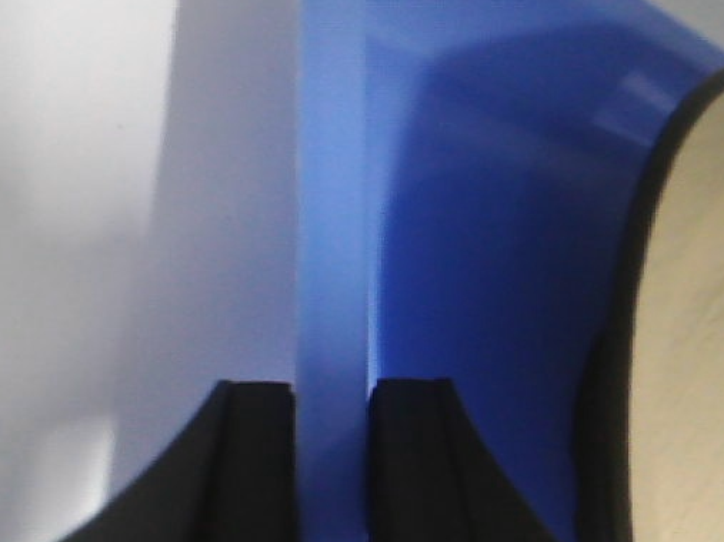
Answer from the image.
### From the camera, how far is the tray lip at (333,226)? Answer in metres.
0.114 m.

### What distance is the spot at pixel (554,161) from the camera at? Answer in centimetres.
It's 22.8 cm away.

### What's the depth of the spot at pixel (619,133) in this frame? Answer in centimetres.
About 24.9 cm.

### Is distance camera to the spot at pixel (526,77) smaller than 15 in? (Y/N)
Y

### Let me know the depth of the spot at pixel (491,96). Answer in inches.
Its depth is about 8.4 in.

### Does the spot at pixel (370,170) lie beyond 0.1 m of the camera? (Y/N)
Y

